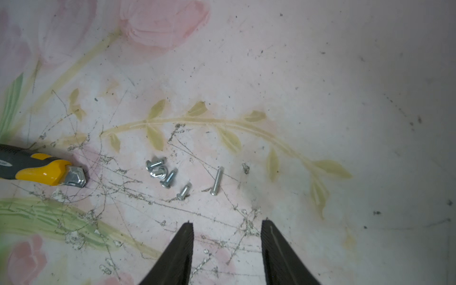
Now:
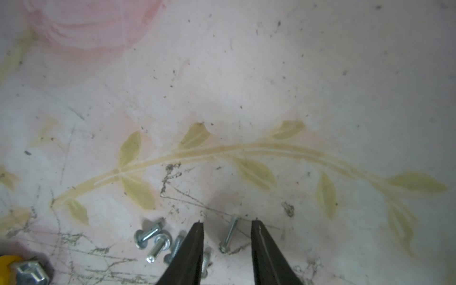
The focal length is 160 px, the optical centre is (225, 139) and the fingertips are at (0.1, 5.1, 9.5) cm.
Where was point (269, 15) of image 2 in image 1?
[257, 46]
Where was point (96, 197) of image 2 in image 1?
[128, 135]
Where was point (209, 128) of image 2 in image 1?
[207, 106]
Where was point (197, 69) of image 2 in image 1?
[208, 69]
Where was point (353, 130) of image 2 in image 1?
[296, 125]
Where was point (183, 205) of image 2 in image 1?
[180, 151]
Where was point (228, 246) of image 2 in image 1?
[202, 185]
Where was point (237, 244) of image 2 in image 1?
[208, 185]
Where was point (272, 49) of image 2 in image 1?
[254, 66]
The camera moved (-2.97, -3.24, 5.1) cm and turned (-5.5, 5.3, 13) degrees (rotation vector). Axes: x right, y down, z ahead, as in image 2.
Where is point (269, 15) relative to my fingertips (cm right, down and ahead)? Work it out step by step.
Match in image 1: (257, 46)
Lens distortion: small
With the camera's turn undone = (257, 46) rotated by (5.5, -5.3, -13) degrees = (219, 22)
Parallax in x = 219 - 269 = -50 px
Pixels from centre = 219 - 225 = -6 px
Depth = (focal length · move right - pixels from centre · move ahead) / parallax = (160 · (-2.97) - (-6) · 5.1) / (-50) = (-475.2 - (-30.6)) / (-50) = -444.6 / (-50) = 8.9 cm
Right of the camera ≈ 2.5 cm
Down from the camera ≈ -6.4 cm
From the fingertips = (right, down, depth) - fingertips = (2.5, -6.4, 8.9) - (0.1, 5.1, 9.5) = (2.4, -11.5, -0.6) cm
Would the fingertips close on that exact spot? no
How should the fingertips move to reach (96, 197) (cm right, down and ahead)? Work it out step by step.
Match in image 1: (128, 135)
Lens distortion: small, but non-square pixels can throw off triangulation
Estimated depth ≈ 11.3 cm
Right of the camera ≈ -9.2 cm
Down from the camera ≈ 3.8 cm
From the fingertips = (right, down, depth) - fingertips = (-9.2, 3.8, 11.3) - (0.1, 5.1, 9.5) = (-9.3, -1.3, 1.8) cm
Would the fingertips close on that exact spot? no
